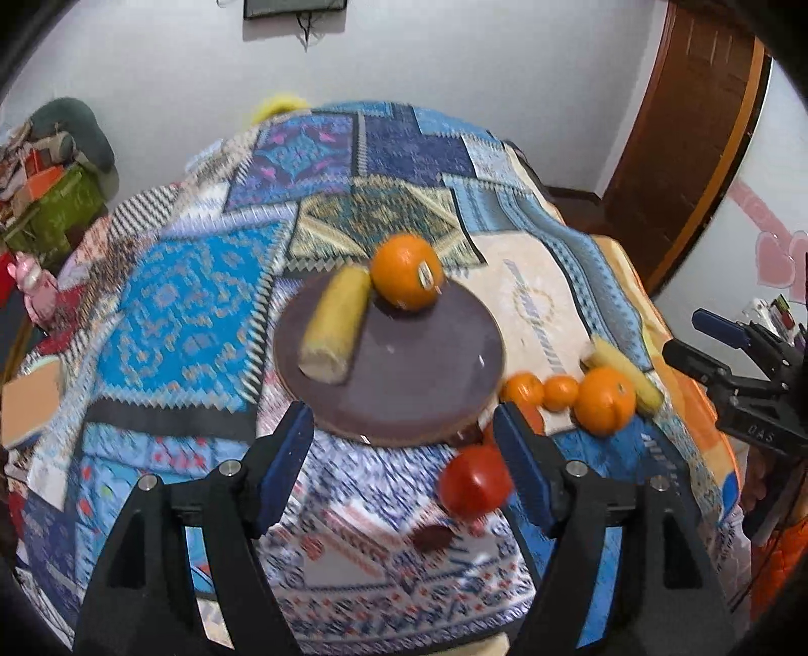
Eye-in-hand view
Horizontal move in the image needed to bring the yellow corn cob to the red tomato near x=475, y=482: right.
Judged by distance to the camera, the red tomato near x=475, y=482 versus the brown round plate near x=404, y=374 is closer.
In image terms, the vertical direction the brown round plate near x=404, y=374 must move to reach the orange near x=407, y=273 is up.
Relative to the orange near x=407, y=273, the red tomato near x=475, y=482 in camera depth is closer.
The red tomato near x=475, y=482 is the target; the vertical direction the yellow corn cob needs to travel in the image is down.
